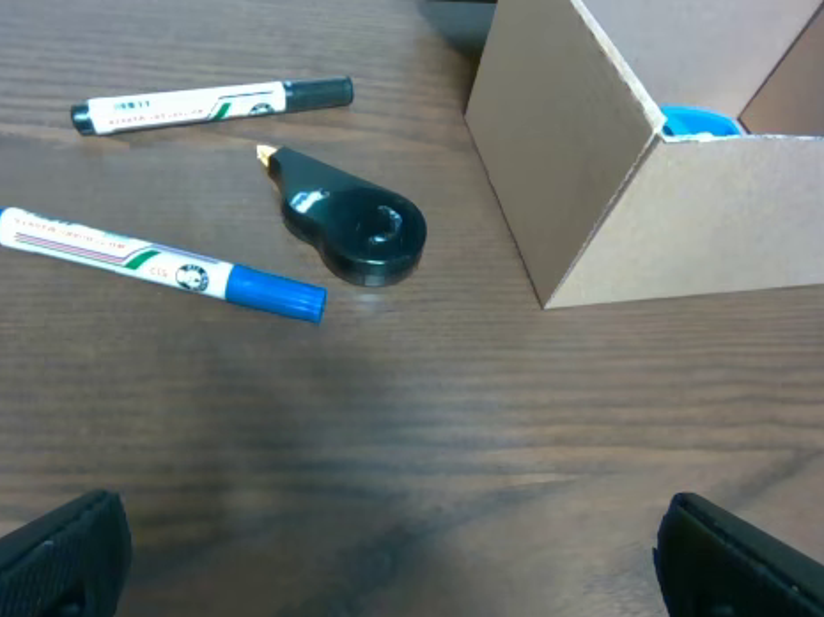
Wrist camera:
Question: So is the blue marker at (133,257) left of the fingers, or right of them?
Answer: left

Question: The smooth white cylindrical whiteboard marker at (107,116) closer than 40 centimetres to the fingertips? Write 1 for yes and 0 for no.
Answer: 1

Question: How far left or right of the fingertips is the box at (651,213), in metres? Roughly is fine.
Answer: 0.10 right

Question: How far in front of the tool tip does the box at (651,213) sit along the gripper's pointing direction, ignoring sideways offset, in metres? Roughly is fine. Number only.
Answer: 0.14

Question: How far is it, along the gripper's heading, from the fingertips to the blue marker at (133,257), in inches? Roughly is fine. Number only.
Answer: 6

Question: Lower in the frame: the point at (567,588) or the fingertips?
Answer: the point at (567,588)

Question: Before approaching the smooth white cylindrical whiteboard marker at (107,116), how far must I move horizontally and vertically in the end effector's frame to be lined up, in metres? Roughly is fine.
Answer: 0.13 left / 0.04 up

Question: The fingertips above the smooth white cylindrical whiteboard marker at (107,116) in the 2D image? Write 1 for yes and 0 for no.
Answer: 0

